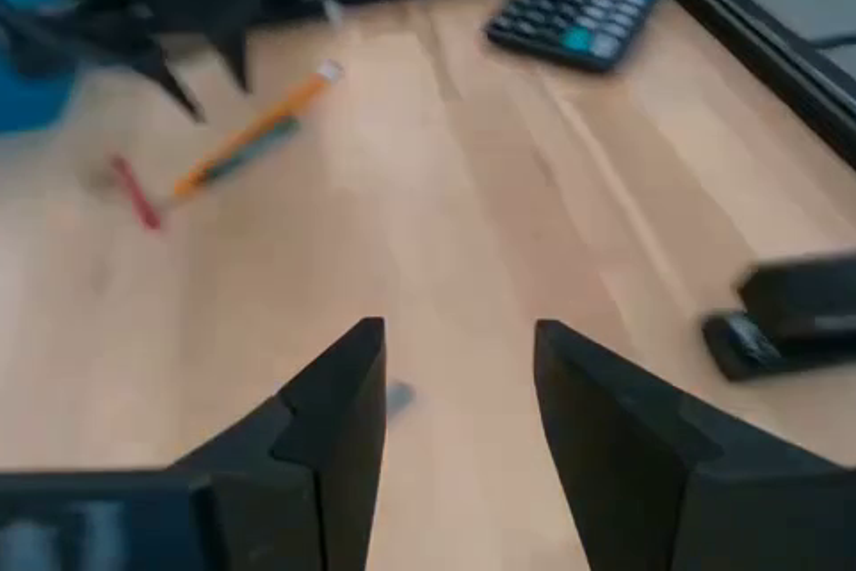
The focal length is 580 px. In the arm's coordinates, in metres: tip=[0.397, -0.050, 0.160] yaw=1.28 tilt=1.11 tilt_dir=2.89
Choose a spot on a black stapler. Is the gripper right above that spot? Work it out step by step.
Black stapler: at (844, 315)
Where the gripper would land: below the image
Gap right in the image ~ 0.169 m
Gap up in the image ~ 0.088 m
Image right, in the arm's axes = (cos(yaw), sin(yaw)) = (cos(1.28), sin(1.28)) = (0.287, 0.958)
Image up, in the arm's axes = (-sin(yaw), cos(yaw)) = (-0.958, 0.287)
Move = gap right * image right + gap up * image up = 0.169 * (0.287, 0.958) + 0.088 * (-0.958, 0.287) = (-0.036, 0.187) m
Goal = tip + move = (0.397, -0.050) + (-0.036, 0.187) = (0.361, 0.137) m
Length of the move = sqrt((-0.036)**2 + 0.187**2) = 0.190 m
Lined up (within 0.02 m)? 0.190 >= 0.02, so no
